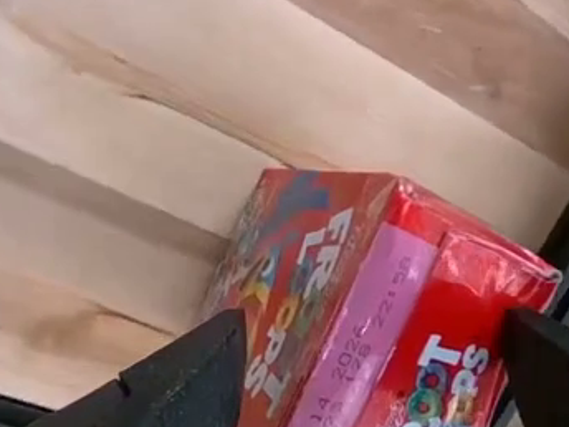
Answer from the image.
Who is nearer to the camera, the spot at pixel column 371, row 399 or the spot at pixel column 341, row 128? Answer: The spot at pixel column 371, row 399
Which of the spot at pixel column 366, row 128 and the spot at pixel column 528, row 310 is at the front, depth-wise? Answer: The spot at pixel column 528, row 310
Now determine: the spot at pixel column 303, row 394 or the spot at pixel column 27, row 179, which is farther from the camera? Answer: The spot at pixel column 27, row 179
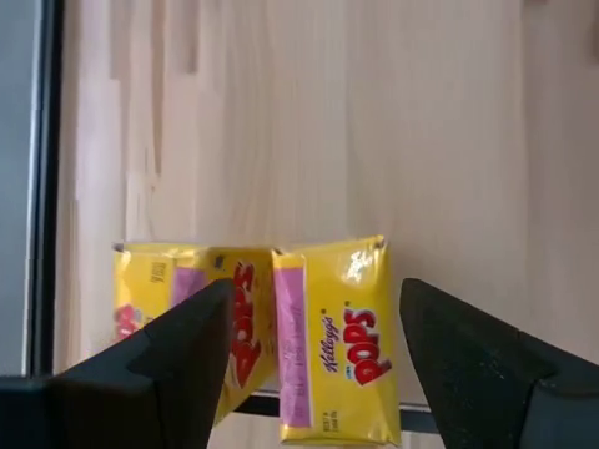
Who is nearer to the camera, the spot at pixel column 562, row 251 or the spot at pixel column 481, row 114? Answer: The spot at pixel column 481, row 114
Which of the spot at pixel column 0, row 408 and the spot at pixel column 301, row 312 is at the front, depth-wise? Answer: The spot at pixel column 0, row 408
Now determine: the spot at pixel column 69, row 125 or the spot at pixel column 278, row 50, which is farther from the camera? Answer: The spot at pixel column 69, row 125
